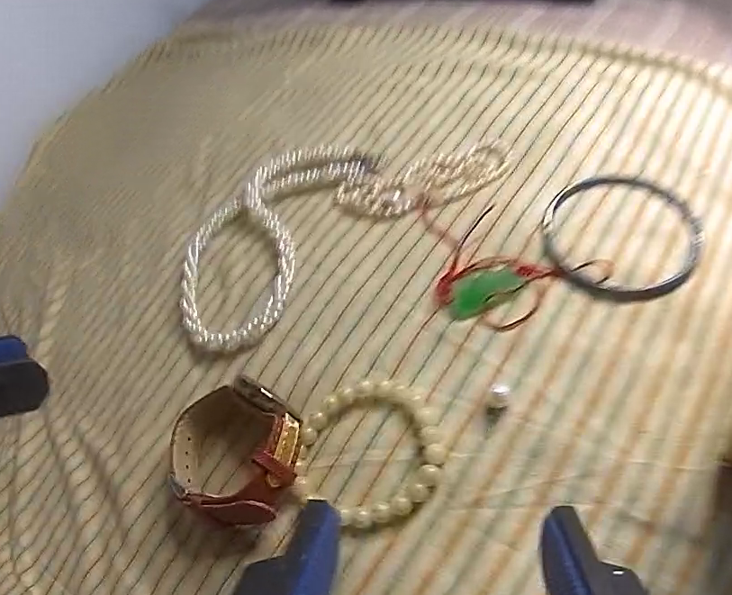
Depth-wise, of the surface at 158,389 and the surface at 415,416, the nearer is the surface at 415,416.
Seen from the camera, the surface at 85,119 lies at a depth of 461 mm.
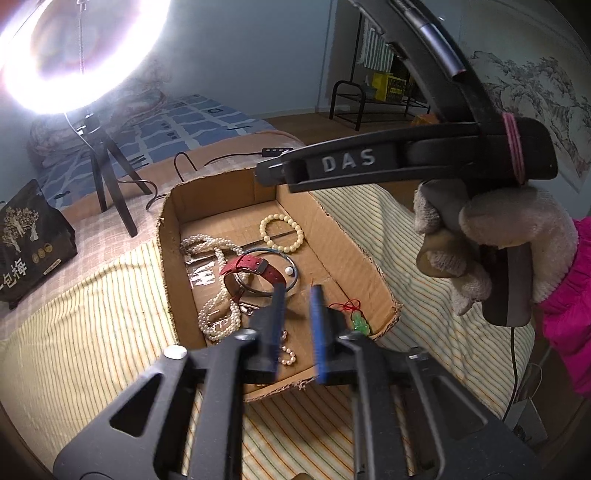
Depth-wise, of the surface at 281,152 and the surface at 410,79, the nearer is the surface at 281,152.
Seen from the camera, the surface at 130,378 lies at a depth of 148 mm.
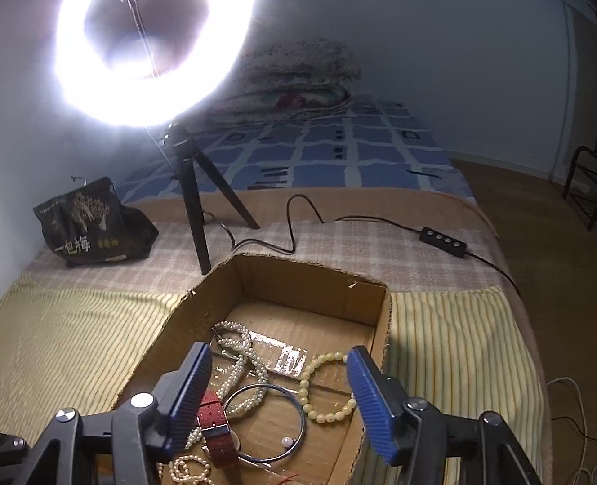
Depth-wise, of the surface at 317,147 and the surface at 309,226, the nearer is the surface at 309,226.
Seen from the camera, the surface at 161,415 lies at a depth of 61 mm.
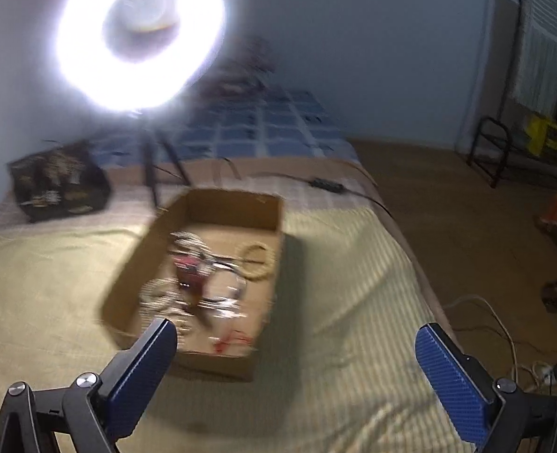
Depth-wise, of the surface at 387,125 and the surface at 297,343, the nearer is the surface at 297,343.
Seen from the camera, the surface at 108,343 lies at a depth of 287 mm.
